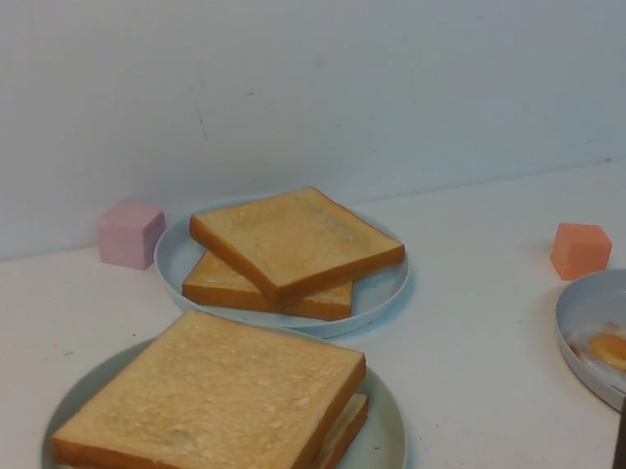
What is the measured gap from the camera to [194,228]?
56.0cm

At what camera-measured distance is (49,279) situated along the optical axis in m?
0.549

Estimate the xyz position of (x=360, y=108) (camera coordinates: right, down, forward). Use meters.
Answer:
(0.041, -0.107, 0.632)

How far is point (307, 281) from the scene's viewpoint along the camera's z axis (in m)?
0.500

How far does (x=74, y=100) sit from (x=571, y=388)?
390 mm

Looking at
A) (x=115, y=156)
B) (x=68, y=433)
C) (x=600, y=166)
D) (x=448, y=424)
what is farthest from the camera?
(x=600, y=166)

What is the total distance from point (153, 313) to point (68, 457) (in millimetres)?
170

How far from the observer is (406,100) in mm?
646

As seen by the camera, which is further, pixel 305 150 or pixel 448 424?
pixel 305 150

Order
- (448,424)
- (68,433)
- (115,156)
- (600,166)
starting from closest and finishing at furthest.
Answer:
(68,433), (448,424), (115,156), (600,166)

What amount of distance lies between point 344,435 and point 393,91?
336 millimetres

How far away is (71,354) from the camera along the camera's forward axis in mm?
472

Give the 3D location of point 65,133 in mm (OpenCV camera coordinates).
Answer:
(-172, -70, 547)

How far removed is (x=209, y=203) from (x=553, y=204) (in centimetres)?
33.0

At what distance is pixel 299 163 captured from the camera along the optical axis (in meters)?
0.636

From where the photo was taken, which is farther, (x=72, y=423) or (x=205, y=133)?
(x=205, y=133)

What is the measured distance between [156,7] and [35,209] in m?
0.170

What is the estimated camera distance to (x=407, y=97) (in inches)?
25.39

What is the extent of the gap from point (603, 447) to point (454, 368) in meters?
0.107

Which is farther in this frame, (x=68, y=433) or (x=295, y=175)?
(x=295, y=175)

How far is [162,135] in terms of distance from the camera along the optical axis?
1.883 feet

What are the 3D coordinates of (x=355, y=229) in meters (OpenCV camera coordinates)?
(0.032, -0.004, 0.557)

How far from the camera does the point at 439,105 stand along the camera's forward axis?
0.663 meters
